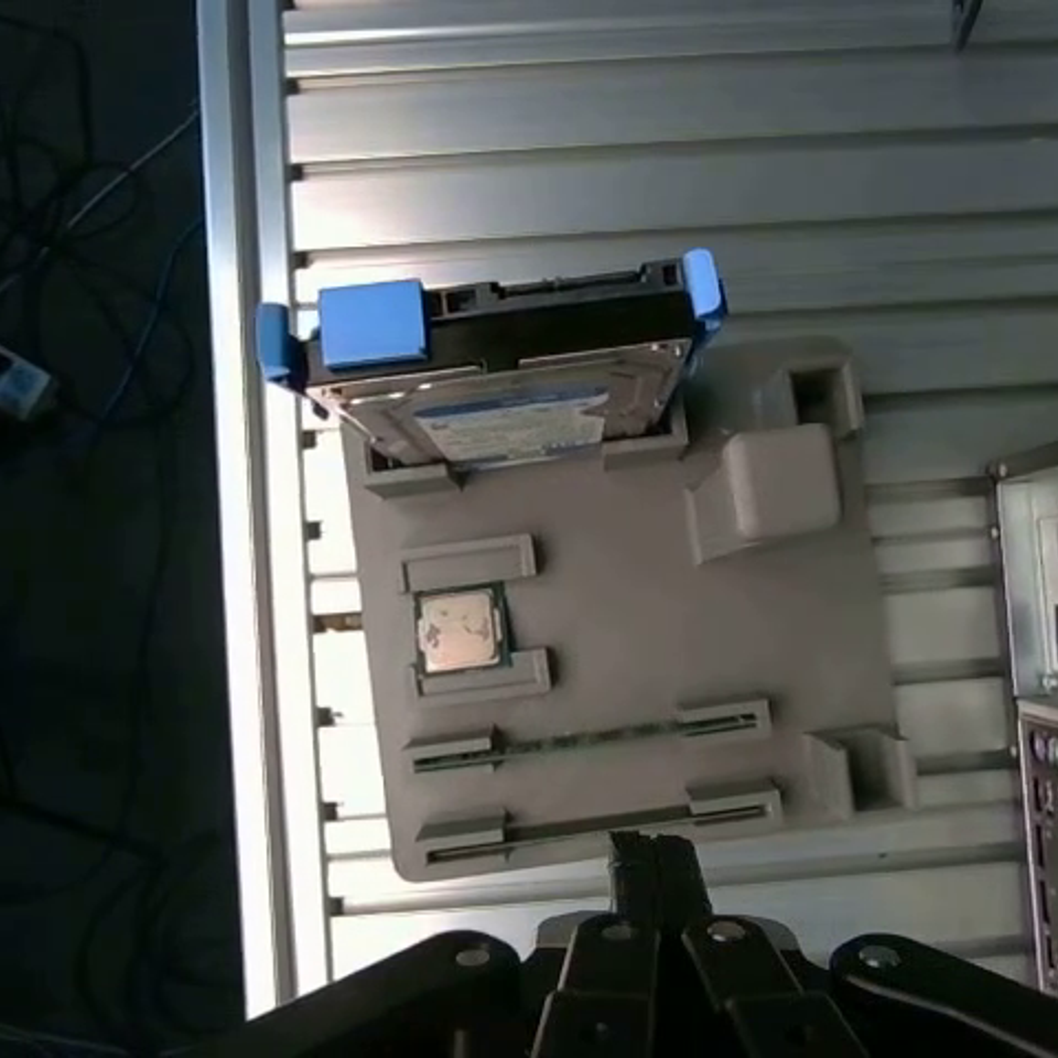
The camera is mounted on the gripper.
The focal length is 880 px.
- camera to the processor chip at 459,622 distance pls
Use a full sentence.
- The processor chip at 459,622 is at a depth of 35.4 centimetres.
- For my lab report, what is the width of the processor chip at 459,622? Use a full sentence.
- Measured across, the processor chip at 459,622 comes to 3.5 centimetres.
